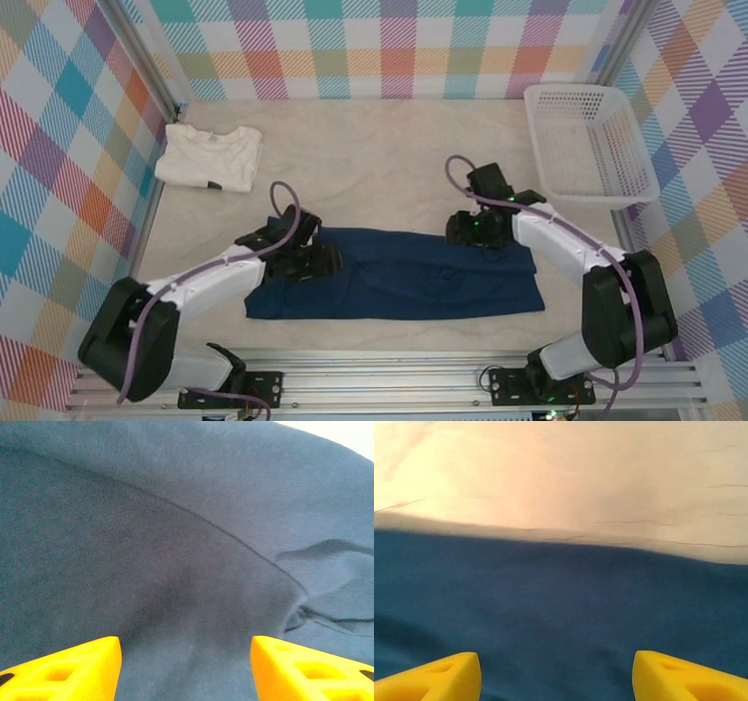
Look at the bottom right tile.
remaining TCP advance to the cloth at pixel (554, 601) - 6 cm
